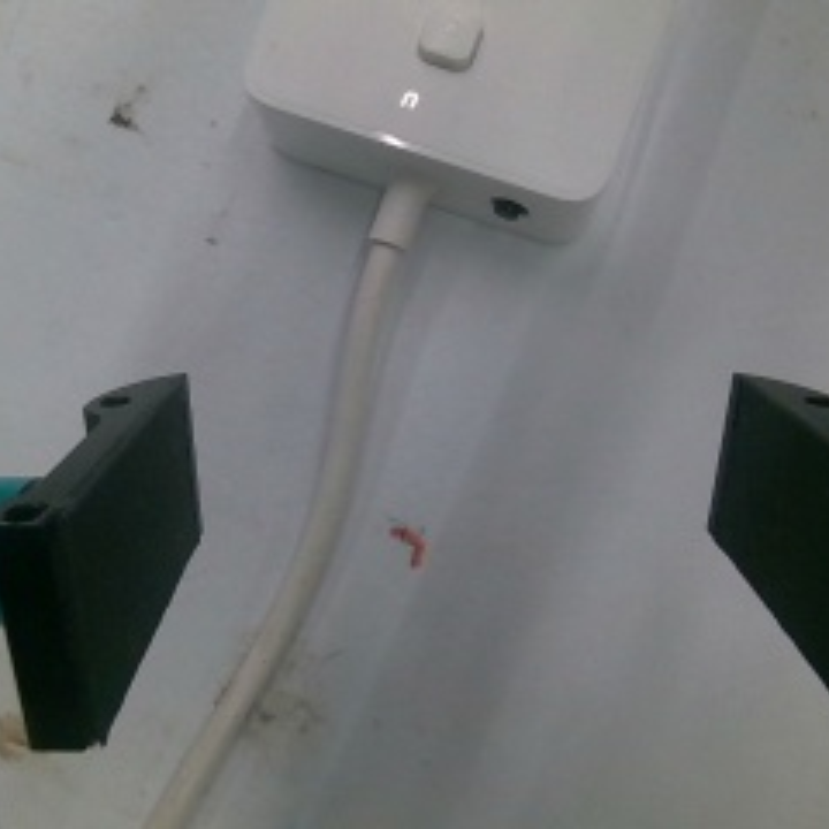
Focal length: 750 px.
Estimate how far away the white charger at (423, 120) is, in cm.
16.8
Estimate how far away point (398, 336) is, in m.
0.190
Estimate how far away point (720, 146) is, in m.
0.187
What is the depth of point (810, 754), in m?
0.174
